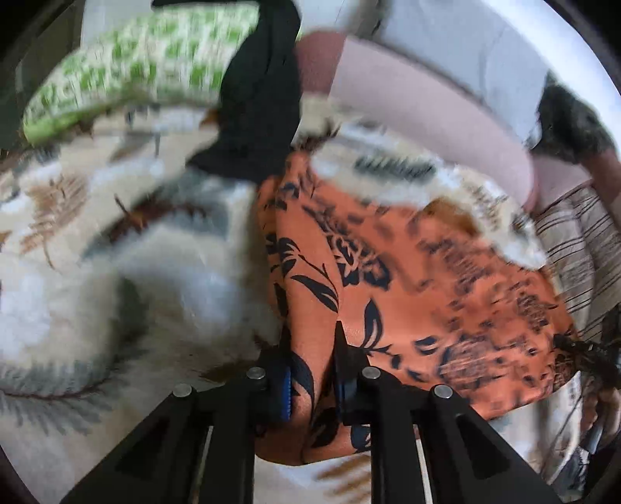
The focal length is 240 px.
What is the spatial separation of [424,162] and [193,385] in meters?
0.468

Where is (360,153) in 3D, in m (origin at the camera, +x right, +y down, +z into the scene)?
(0.082, -0.178, 0.342)

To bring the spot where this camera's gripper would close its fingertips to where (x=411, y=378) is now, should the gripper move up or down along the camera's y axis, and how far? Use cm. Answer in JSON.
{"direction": "down", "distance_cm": 4.4}

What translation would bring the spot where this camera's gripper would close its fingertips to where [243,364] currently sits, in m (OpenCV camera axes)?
(-0.042, 0.027, 0.007)

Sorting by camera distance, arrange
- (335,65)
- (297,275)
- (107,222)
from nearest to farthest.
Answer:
(297,275), (107,222), (335,65)

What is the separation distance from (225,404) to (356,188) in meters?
0.287

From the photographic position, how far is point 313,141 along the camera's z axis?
0.326 meters

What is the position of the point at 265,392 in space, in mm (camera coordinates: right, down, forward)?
(-15, 43, 73)

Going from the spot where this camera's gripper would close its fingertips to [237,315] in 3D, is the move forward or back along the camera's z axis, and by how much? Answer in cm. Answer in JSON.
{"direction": "forward", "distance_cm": 2.4}

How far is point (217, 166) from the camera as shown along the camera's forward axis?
0.227 meters

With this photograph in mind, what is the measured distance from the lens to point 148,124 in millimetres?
234

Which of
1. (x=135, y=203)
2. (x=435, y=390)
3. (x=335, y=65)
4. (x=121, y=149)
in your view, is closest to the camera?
(x=435, y=390)

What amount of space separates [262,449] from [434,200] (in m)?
0.390

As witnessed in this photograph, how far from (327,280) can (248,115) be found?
244 mm

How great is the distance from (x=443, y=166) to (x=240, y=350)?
48.8 centimetres

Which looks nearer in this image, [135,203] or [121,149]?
[135,203]

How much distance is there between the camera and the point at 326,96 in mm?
359

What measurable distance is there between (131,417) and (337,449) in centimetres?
12.3

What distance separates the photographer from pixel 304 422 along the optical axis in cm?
7.7

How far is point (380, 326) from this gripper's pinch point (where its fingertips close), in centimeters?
5.3

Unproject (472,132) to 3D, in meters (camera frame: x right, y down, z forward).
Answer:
(0.380, -0.311, 0.390)

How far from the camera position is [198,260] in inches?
6.05

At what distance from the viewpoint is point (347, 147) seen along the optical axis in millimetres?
339

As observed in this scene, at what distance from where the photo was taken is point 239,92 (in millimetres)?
233

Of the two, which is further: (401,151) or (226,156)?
(401,151)

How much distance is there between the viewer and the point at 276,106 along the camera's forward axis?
0.263 m

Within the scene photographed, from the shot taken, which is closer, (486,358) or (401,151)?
(486,358)
